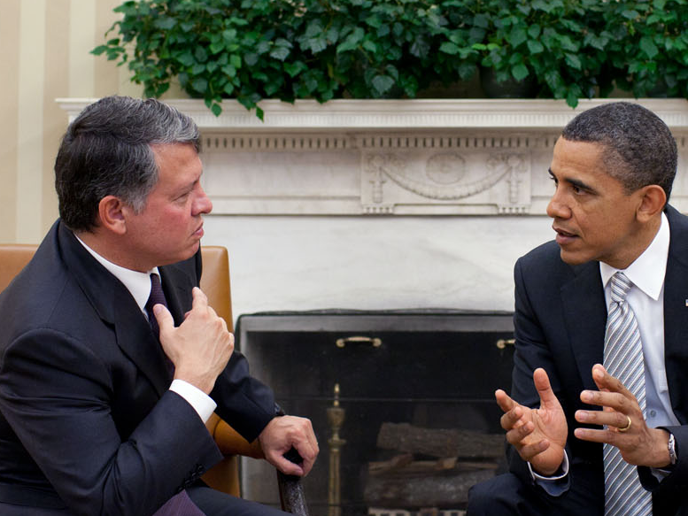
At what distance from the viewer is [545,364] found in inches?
99.4

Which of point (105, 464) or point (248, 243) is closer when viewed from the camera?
point (105, 464)

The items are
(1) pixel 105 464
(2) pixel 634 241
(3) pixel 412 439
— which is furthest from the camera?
(3) pixel 412 439

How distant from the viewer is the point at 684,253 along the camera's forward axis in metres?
2.44

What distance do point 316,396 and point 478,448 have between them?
0.54 metres

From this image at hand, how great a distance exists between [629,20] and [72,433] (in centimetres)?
261

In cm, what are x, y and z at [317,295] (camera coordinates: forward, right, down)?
(443, -9, 13)

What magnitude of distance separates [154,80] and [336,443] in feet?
4.38

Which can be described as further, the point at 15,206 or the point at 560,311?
the point at 15,206

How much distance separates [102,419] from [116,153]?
0.44 meters

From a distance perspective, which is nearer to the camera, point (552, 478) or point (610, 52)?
point (552, 478)

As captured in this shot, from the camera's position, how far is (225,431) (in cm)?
273

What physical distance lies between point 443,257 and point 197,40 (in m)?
1.10

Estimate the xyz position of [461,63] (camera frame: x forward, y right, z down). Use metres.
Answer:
(4.13, 0.38, -0.63)

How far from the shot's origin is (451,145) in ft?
14.3

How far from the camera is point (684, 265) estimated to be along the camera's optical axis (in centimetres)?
242

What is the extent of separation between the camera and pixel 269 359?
4192 millimetres

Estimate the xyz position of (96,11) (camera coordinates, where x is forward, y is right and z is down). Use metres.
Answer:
(4.69, -0.89, -0.89)

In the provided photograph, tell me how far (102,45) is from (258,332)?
1201 mm

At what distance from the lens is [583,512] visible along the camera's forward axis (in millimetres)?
2358

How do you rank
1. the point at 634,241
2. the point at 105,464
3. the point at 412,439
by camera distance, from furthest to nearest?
the point at 412,439 > the point at 634,241 > the point at 105,464

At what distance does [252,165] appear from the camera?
4452mm

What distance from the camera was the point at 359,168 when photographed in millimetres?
4419
